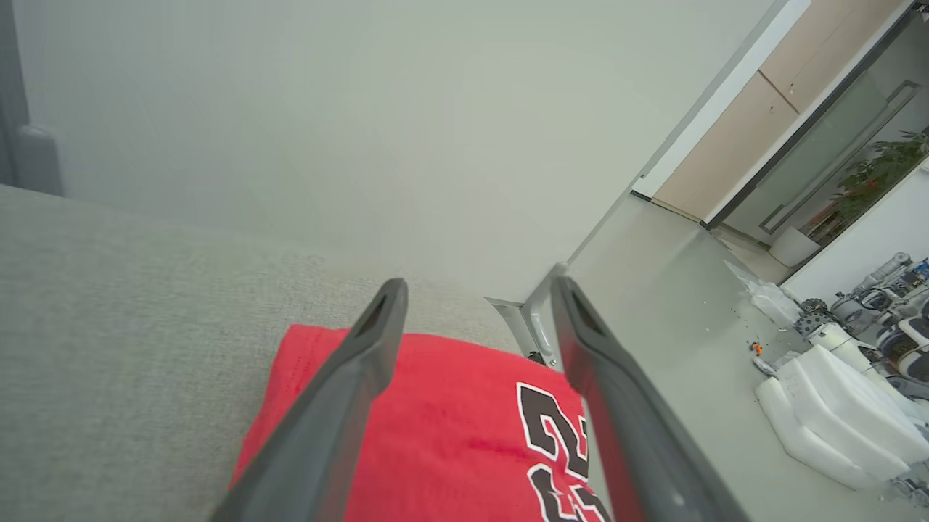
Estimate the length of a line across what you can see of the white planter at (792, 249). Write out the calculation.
True size: about 32.4 cm
Opposite edges: (782, 263), (805, 234)
Apparent size = sqrt((805 - 782)^2 + (263 - 234)^2) = 37 px
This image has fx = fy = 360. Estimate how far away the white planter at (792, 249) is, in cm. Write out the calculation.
Distance from the camera = focal length * true size / apparent size = 360 * 32.4 / 37 = 315.2 cm
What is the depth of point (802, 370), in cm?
144.1
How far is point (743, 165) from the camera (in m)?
2.968
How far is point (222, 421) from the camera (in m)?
0.193
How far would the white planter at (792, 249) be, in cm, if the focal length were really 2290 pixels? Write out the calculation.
Distance from the camera = focal length * true size / apparent size = 2290 * 32.4 / 37 = 2005.3 cm
